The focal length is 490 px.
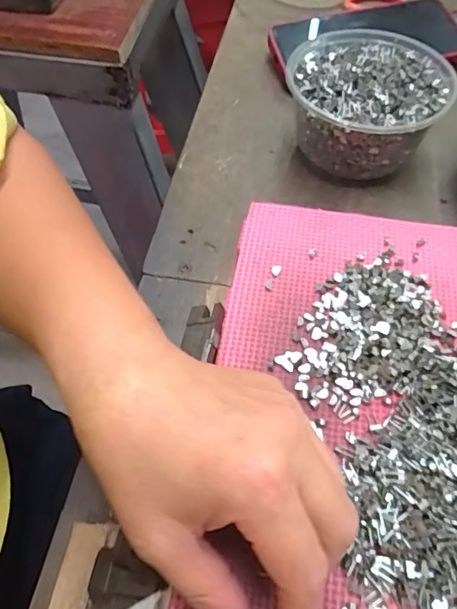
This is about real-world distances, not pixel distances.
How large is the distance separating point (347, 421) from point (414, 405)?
0.036 m

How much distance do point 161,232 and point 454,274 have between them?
194mm

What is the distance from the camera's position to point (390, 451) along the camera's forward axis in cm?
22.9

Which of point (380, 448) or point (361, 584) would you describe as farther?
point (380, 448)

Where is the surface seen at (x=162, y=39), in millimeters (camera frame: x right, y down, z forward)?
(-101, -405, 807)

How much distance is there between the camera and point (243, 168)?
1.279 ft

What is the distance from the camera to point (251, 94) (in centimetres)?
44.4

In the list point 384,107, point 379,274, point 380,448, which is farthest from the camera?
point 384,107

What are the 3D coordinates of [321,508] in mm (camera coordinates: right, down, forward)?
(34, 74, 169)

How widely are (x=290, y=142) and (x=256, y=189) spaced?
0.061 meters

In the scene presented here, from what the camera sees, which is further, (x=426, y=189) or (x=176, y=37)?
(x=176, y=37)

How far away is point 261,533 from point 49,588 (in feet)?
0.418

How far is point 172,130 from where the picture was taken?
1006 millimetres

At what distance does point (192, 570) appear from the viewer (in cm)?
16.9

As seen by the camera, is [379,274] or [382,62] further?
[382,62]

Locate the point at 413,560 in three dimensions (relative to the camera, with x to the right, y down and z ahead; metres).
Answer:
(0.080, 0.112, 0.200)

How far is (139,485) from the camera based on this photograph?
0.545 ft

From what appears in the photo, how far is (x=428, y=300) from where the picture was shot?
0.947 ft

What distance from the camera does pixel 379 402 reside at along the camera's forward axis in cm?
25.5

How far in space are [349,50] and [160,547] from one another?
354 millimetres

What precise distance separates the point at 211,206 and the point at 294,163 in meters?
0.079

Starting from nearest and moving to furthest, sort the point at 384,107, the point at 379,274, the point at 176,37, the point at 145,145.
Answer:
the point at 379,274 < the point at 384,107 < the point at 145,145 < the point at 176,37

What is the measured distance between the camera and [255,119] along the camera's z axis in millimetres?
425
